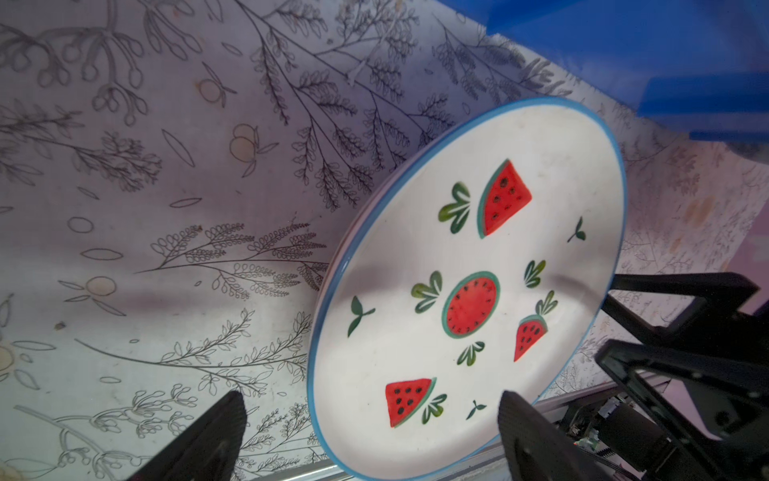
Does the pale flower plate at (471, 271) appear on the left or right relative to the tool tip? Right.
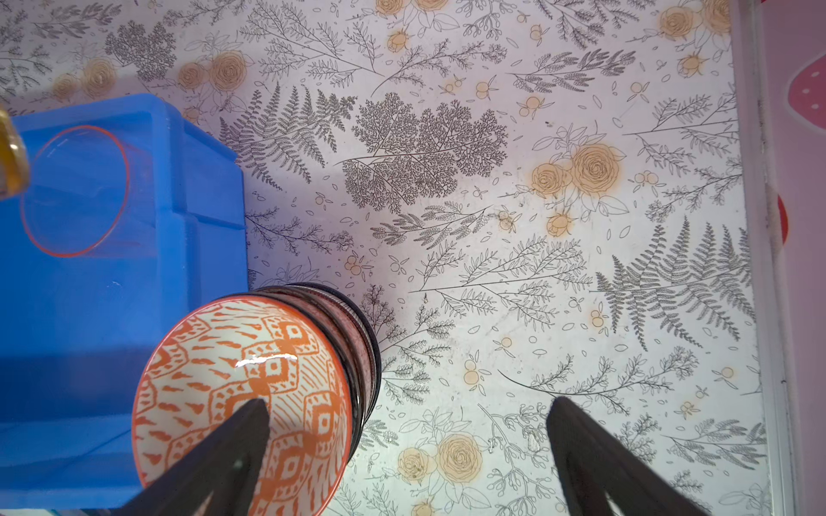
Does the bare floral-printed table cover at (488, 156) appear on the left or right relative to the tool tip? Right.
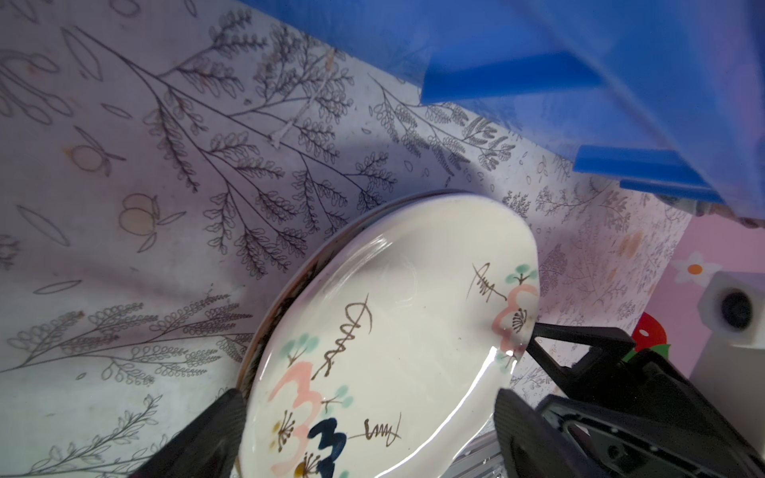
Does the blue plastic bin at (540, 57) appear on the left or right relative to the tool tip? Right.
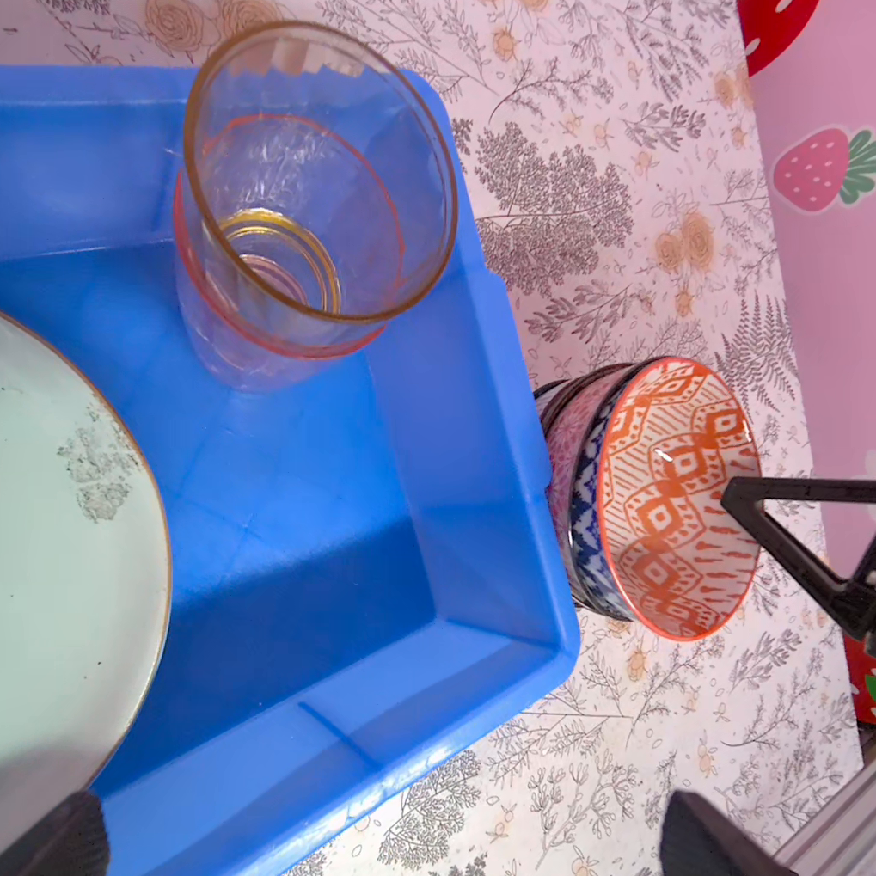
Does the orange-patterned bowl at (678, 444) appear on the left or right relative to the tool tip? Right.
